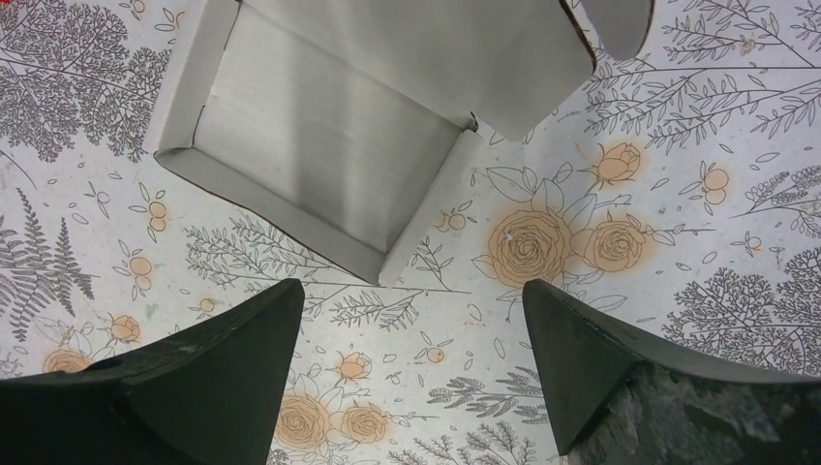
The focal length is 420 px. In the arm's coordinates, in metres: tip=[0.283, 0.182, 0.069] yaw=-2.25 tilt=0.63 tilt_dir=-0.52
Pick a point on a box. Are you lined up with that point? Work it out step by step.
Box: pixel (323, 92)
Spot straight below the gripper: (429, 240)
Offset right in the picture ≈ -0.050 m
Offset up in the picture ≈ 0.073 m
Picture right, in the arm's axes = (cos(yaw), sin(yaw)) = (cos(-2.25), sin(-2.25)) = (-0.628, -0.778)
Picture up, in the arm's axes = (-sin(yaw), cos(yaw)) = (0.778, -0.628)
Move = offset right × picture right + offset up × picture up = -0.050 × (-0.628, -0.778) + 0.073 × (0.778, -0.628) = (0.088, -0.007) m
New position = tip + move = (0.283, 0.182) + (0.088, -0.007) = (0.371, 0.175) m
Distance to move = √(0.088² + (-0.007)²) = 0.088 m
Lined up (within 0.02 m)? 0.088 ≥ 0.02, so no
